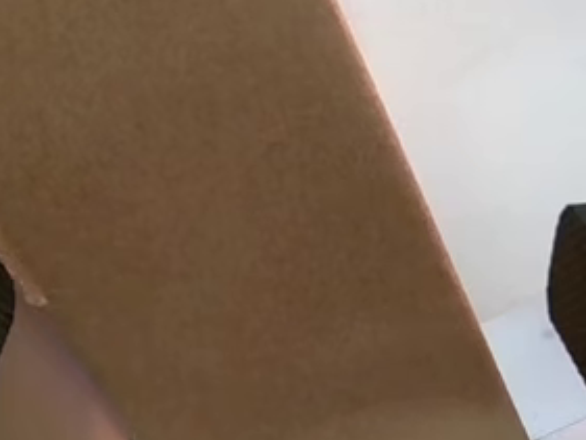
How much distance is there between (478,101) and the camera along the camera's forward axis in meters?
0.32

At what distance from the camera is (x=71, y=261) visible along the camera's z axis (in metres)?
0.13

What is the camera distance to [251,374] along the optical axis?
13.8 cm

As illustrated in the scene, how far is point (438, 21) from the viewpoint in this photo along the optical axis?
0.995ft

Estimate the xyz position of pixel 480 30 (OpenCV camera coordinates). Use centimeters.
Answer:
(6.2, -6.3, 30.7)

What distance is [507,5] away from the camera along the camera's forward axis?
305 mm

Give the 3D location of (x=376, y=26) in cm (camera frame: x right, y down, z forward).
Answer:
(2.7, -6.4, 30.0)

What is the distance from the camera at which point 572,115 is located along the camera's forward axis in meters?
0.33

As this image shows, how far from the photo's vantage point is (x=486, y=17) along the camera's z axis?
1.003 feet

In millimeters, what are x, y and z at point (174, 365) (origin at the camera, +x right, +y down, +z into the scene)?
(-18, 22, 136)

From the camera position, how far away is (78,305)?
0.424ft

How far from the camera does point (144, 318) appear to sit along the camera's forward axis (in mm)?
132
